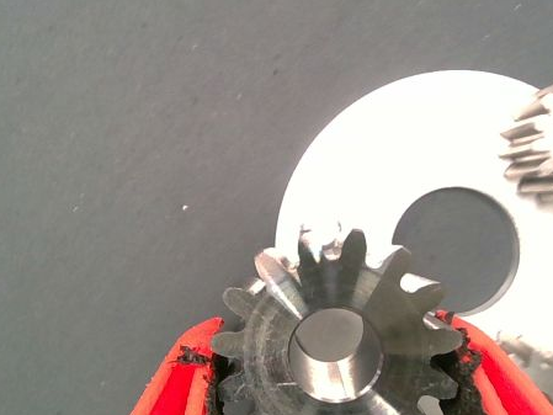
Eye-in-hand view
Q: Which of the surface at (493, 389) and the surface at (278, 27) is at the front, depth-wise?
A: the surface at (493, 389)
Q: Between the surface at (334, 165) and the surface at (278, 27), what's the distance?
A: 5.8 cm
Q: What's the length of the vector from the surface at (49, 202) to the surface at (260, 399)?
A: 14.4 cm
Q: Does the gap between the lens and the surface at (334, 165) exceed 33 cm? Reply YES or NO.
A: NO
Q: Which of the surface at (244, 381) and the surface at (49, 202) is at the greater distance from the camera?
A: the surface at (49, 202)
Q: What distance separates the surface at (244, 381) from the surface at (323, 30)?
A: 14.4 cm
